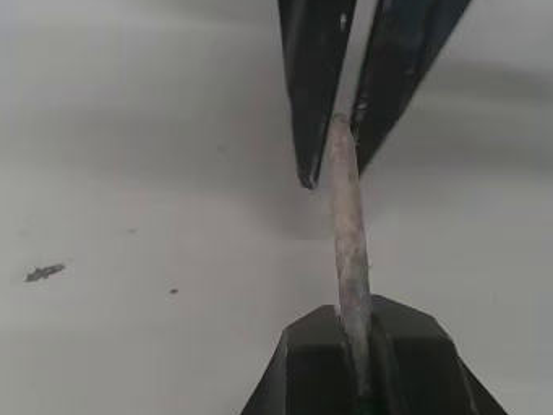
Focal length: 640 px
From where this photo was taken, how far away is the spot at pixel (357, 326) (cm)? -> 8.5 cm
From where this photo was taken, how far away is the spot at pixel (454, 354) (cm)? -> 7.2 cm
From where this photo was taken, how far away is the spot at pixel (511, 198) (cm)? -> 13.8 cm
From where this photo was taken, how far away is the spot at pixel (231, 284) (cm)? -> 12.5 cm
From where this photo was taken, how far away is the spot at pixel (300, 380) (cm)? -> 7.1 cm
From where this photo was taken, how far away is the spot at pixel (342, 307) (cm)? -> 9.0 cm
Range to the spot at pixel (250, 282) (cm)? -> 12.5 cm
